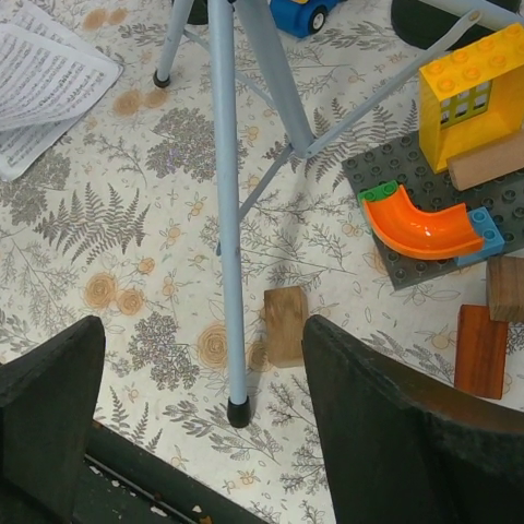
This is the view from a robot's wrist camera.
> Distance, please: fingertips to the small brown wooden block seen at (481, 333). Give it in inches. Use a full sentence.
From the end effector fingertips to the small brown wooden block seen at (481, 333) it is 10.3 in.
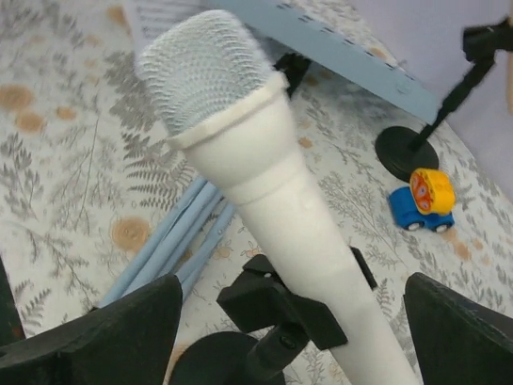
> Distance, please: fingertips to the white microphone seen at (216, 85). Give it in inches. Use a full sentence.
From the end effector fingertips to the white microphone seen at (216, 85) it is 2.8 in.
